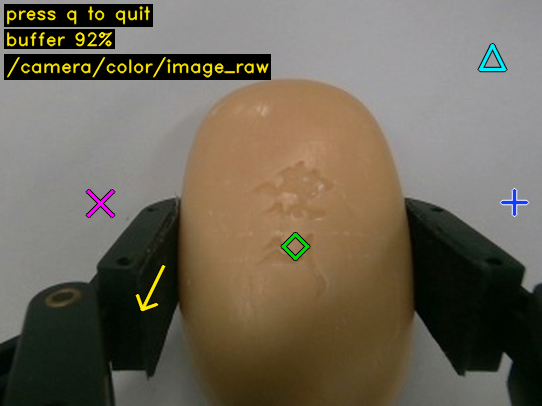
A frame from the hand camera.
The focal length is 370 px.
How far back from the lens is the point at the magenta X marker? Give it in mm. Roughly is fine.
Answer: It's about 119 millimeters away.
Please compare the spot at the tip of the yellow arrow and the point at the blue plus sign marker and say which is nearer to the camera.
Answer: Pretty sure it's the spot at the tip of the yellow arrow.
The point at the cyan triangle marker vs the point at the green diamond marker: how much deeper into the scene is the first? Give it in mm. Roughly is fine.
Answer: The point at the cyan triangle marker sits 68 millimeters further back.
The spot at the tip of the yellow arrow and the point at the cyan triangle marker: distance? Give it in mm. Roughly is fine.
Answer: 152 millimeters or so.
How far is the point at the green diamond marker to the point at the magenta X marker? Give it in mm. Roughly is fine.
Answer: My estimate is 76 millimeters.
